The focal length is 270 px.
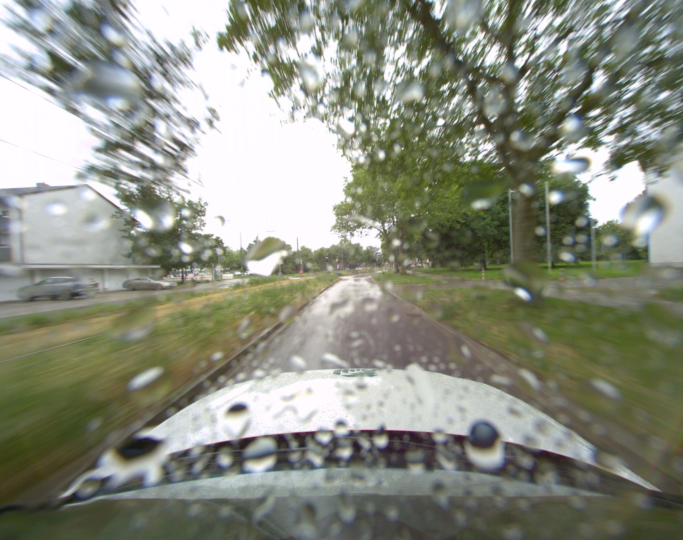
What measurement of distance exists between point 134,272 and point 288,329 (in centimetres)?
3188

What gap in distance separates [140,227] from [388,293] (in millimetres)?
32685

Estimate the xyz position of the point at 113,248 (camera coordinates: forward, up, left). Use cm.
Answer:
(3439, 264, 2833)

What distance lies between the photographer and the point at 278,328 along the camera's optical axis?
7.02 m

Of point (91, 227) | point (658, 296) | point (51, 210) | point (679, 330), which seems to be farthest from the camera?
point (91, 227)

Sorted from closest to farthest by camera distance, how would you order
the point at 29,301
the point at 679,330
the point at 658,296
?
the point at 679,330
the point at 658,296
the point at 29,301

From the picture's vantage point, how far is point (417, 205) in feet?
43.5

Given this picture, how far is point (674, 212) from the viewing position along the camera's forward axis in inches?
809

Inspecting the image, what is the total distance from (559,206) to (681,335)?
27.5m

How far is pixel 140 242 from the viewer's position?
106ft

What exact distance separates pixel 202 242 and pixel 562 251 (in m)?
41.3

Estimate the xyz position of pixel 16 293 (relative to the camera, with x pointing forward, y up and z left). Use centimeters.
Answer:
(2026, -166, 2344)

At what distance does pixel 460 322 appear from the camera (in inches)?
257

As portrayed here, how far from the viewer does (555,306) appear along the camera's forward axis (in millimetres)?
7026

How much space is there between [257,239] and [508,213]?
52418 millimetres

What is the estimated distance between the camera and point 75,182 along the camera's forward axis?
3.90m

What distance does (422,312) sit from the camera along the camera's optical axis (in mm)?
8705

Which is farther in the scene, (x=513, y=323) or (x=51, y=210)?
(x=51, y=210)

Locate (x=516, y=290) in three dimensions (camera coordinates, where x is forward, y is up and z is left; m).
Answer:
(7.63, -0.58, -5.15)

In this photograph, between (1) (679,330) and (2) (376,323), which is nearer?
(1) (679,330)

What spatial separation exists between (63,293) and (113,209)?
20.6 metres

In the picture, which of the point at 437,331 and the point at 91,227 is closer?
the point at 437,331

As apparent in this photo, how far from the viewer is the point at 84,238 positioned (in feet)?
101
